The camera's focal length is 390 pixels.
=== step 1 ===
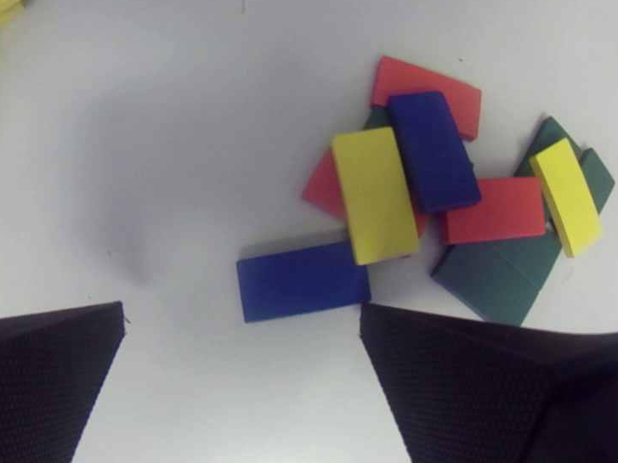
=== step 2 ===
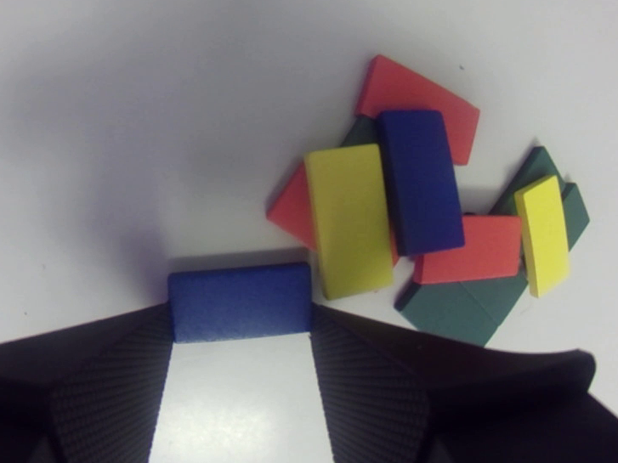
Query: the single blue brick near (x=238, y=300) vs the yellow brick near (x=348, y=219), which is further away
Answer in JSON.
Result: {"value": "single blue brick"}
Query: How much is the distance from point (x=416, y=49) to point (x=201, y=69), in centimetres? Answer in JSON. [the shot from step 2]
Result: {"value_cm": 7.2}
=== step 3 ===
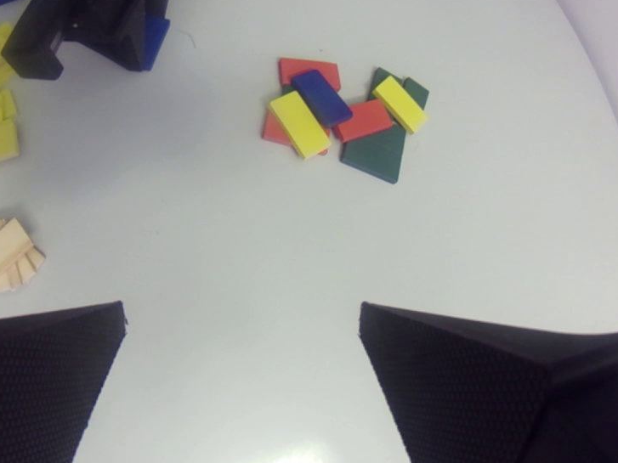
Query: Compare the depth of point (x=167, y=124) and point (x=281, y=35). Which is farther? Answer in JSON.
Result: {"value": "point (x=281, y=35)"}
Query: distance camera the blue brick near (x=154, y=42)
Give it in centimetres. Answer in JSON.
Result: {"value_cm": 21.8}
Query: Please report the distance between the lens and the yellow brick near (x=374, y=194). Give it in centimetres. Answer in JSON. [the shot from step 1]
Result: {"value_cm": 12.2}
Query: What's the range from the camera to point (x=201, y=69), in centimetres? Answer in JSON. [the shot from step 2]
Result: {"value_cm": 10.5}
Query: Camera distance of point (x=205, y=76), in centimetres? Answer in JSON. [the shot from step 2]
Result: {"value_cm": 10.6}
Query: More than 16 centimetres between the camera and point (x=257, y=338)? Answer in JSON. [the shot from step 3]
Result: {"value": true}
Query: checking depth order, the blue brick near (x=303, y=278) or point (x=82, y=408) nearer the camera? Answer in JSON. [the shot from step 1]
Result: {"value": "point (x=82, y=408)"}
